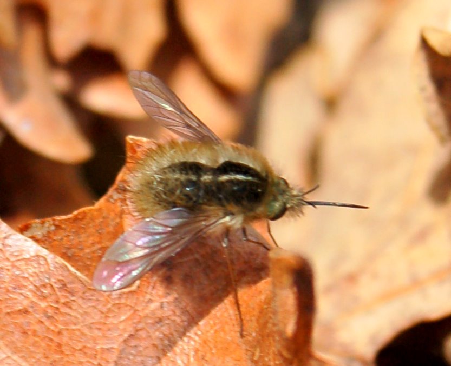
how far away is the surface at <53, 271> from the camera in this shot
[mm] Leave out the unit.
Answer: 60
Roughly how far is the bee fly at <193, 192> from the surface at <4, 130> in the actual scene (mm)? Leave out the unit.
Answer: 25
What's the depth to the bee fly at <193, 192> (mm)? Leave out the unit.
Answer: 65
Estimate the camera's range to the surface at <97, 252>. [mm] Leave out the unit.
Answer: 62
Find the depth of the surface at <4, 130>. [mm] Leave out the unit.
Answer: 83
